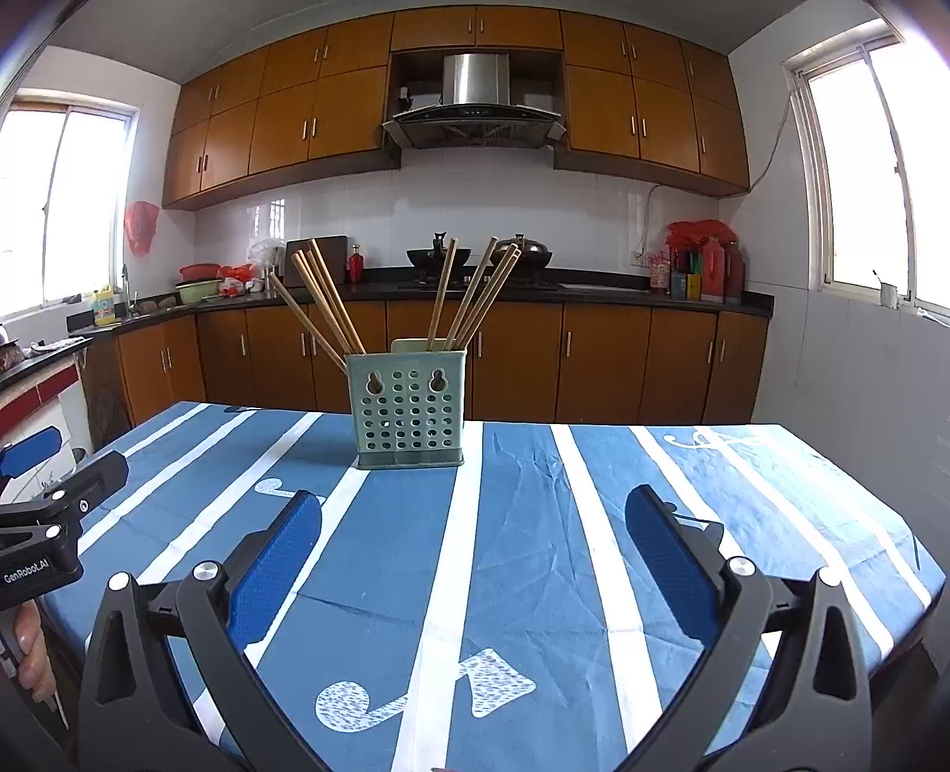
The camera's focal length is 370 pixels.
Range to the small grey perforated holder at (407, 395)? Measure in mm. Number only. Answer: 402
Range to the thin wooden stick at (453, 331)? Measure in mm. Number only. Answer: 384
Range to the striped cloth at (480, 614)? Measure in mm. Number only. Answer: 232
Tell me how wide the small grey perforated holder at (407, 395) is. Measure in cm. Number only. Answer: 12.7
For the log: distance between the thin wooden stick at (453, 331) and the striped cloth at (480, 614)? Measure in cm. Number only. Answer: 27.3
